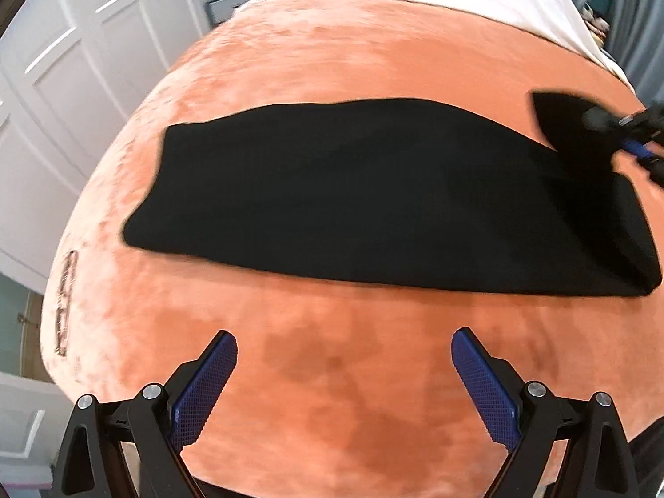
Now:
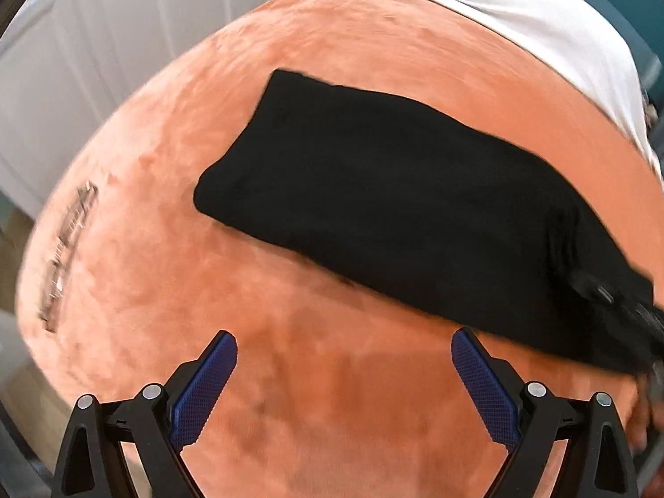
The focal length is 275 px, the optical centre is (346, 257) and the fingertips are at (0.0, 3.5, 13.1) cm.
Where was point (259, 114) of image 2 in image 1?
[158, 166]
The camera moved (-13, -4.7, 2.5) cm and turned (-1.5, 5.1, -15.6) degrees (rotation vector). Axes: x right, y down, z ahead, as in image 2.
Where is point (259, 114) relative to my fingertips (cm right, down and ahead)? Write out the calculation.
Match in image 1: (158, 166)
Lens distortion: too large to triangulate
Depth by eye ≈ 20.7 cm
Right of the camera ≈ -7.5 cm
Down from the camera ≈ -12.4 cm
From the fingertips = (right, down, depth) - fingertips = (-7.5, -12.4, 20.7) - (0.0, 3.5, 13.1) = (-7.5, -15.9, 7.6) cm
Between the fingers? no
